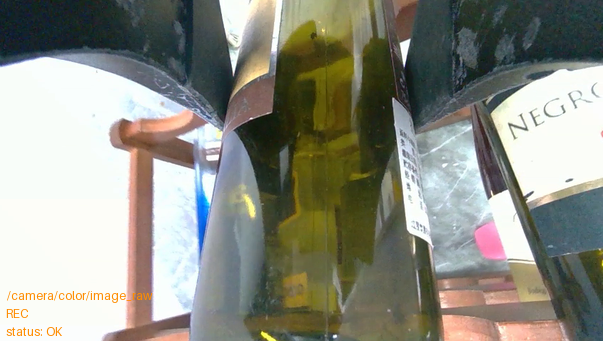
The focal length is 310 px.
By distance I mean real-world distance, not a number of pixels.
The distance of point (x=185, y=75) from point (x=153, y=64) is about 13mm.
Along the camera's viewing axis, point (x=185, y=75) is 79mm out.
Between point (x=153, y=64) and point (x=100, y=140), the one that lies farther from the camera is point (x=100, y=140).
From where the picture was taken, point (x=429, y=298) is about 76mm away.
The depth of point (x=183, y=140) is 375mm.
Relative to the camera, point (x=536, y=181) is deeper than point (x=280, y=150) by 32mm.
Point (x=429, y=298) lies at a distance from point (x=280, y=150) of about 54mm.
